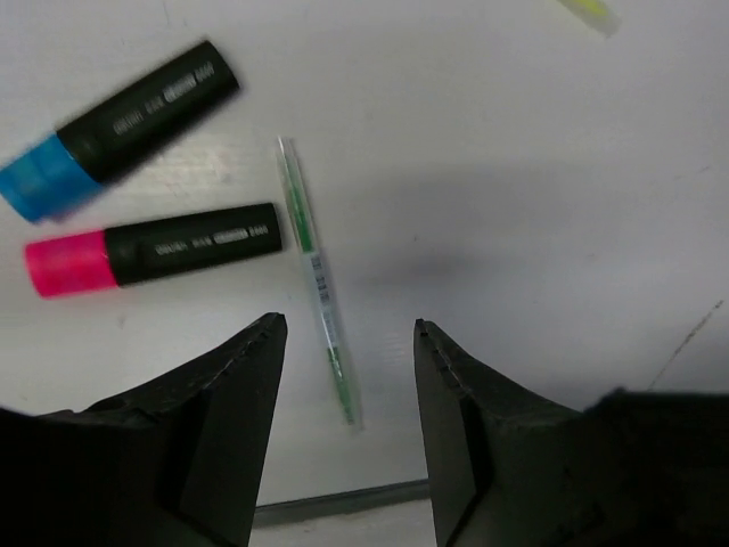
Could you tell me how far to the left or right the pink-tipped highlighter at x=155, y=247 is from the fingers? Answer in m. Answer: left: 0.084 meters
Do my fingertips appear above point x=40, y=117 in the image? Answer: no
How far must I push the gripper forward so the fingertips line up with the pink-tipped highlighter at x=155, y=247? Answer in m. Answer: 0.048 meters
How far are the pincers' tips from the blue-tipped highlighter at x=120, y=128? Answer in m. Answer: 0.125 meters
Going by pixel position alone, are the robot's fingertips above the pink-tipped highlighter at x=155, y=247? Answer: no
